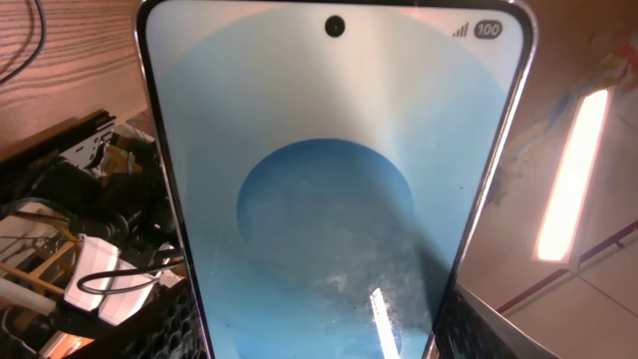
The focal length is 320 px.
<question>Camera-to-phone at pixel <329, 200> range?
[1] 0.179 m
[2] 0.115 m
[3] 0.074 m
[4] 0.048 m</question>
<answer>3</answer>
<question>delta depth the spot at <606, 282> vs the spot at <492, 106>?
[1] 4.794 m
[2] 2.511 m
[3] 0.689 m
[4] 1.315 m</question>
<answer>2</answer>
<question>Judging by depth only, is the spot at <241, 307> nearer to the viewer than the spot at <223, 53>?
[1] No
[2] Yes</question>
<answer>1</answer>
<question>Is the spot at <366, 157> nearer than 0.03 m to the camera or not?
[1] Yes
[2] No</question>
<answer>2</answer>
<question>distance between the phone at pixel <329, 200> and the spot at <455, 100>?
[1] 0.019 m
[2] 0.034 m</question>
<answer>2</answer>
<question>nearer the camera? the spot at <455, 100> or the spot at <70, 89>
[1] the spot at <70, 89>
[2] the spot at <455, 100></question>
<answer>2</answer>
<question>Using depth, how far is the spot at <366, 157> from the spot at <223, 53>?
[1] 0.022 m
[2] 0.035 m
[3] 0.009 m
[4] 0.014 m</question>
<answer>2</answer>
